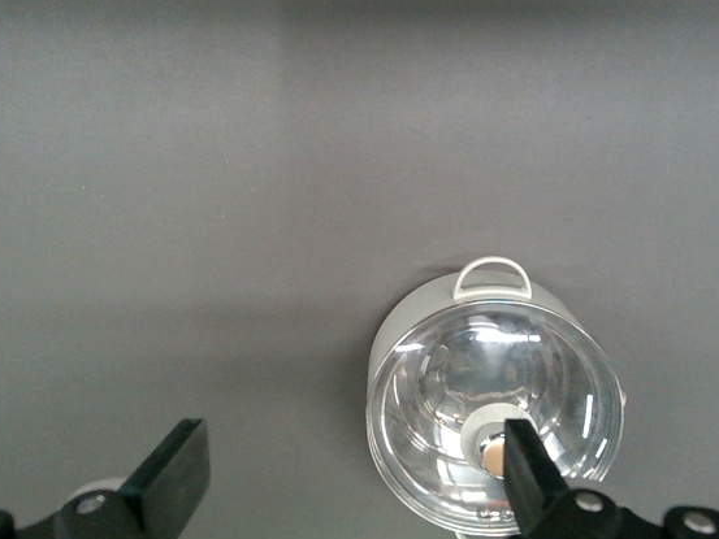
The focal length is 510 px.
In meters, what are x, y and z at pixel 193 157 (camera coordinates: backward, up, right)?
(-0.570, 0.126, -0.187)

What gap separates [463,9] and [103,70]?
39.9 centimetres

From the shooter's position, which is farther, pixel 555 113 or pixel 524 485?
pixel 555 113

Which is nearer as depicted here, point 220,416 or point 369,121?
point 369,121

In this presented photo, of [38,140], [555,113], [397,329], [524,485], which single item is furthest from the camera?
[38,140]

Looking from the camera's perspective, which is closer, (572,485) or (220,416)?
(572,485)

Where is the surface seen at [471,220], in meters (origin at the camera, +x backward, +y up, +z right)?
(-0.562, 0.056, 0.126)

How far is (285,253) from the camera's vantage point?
0.584 meters

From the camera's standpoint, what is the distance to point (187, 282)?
0.598 metres

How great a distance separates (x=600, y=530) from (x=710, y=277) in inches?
22.77

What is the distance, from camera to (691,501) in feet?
2.000

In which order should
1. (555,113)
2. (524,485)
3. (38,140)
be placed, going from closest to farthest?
(524,485)
(555,113)
(38,140)

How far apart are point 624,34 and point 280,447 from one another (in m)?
0.617

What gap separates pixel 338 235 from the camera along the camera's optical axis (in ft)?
1.888

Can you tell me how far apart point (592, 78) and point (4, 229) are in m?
0.689

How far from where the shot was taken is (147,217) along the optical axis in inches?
23.09

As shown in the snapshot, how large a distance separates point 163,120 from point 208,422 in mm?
364

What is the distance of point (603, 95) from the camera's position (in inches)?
20.78

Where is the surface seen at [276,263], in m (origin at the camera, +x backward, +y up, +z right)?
(-0.586, 0.008, -0.095)

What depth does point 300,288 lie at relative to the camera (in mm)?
590

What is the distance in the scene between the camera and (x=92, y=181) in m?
0.582

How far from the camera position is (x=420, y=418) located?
560mm

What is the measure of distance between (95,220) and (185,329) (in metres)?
0.163
